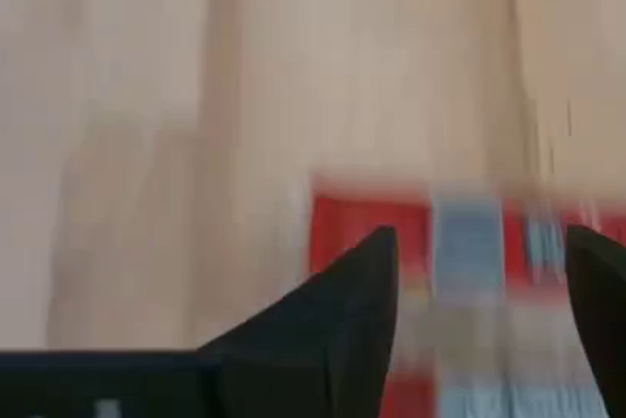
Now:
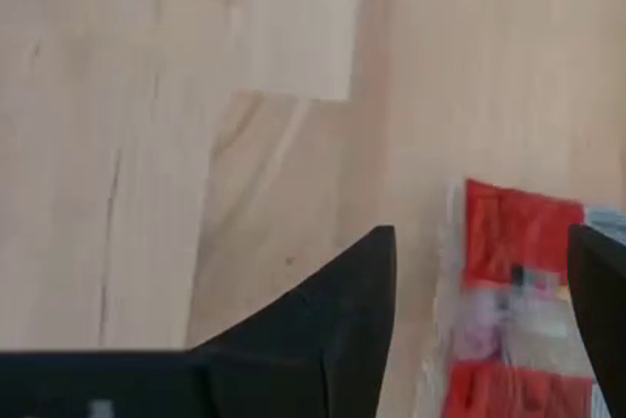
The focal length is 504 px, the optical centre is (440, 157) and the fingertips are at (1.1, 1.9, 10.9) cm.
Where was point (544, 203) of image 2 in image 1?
[394, 199]
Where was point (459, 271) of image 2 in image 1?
[308, 270]
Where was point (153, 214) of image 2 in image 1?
[3, 248]
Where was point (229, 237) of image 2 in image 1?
[82, 264]
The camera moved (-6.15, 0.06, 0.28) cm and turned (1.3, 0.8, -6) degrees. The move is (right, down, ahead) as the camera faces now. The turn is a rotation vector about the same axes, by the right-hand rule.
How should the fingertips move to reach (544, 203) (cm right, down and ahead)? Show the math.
Match in image 1: (394, 199)
Lens distortion: small
With the camera's turn undone = (394, 199) rotated by (-1.3, -0.8, 6) degrees = (382, 205)
Disparity in x = 382 − 544 = -162 px
Pixels from centre = 382 − 440 = -58 px
Depth = (focal length × move right − pixels from centre × move ahead) ÷ disparity = (504 × (-6.15) − (-58) × 0.28) ÷ (-162) = (-3099.6 − (-16.24)) ÷ (-162) = -3083.36 ÷ (-162) = 19.0 cm
Right of the camera = (x − centre x) × depth ÷ focal length = (544 − 440) × 19.0 ÷ 504 = 3.9 cm
Down from the camera = (y − centre y) × depth ÷ focal length = (203 − 157) × 19.0 ÷ 504 = 1.7 cm
From the fingertips = (right, down, depth) − fingertips = (3.9, 1.7, 19.0) − (1.1, 1.9, 10.9) = (2.8, -0.2, 8.1) cm
Would closing now pinch that exact spot? no
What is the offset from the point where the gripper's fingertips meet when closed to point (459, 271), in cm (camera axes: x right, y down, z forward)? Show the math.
Match in image 1: (308, 270)
Lens distortion: small
With the camera's turn undone = (308, 270) rotated by (-1.3, -0.8, 6) degrees = (288, 268)
Disparity in x = 288 − 459 = -171 px
Pixels from centre = 288 − 440 = -152 px
Depth = (focal length × move right − pixels from centre × move ahead) ÷ disparity = (504 × (-6.15) − (-152) × 0.28) ÷ (-171) = (-3099.6 − (-42.56)) ÷ (-171) = -3057.04 ÷ (-171) = 17.9 cm
Right of the camera = (x − centre x) × depth ÷ focal length = (459 − 440) × 17.9 ÷ 504 = 0.7 cm
Down from the camera = (y − centre y) × depth ÷ focal length = (271 − 157) × 17.9 ÷ 504 = 4.0 cm
From the fingertips = (right, down, depth) − fingertips = (0.7, 4.0, 17.9) − (1.1, 1.9, 10.9) = (-0.4, 2.1, 7.0) cm
Would closing now pinch that exact spot? no
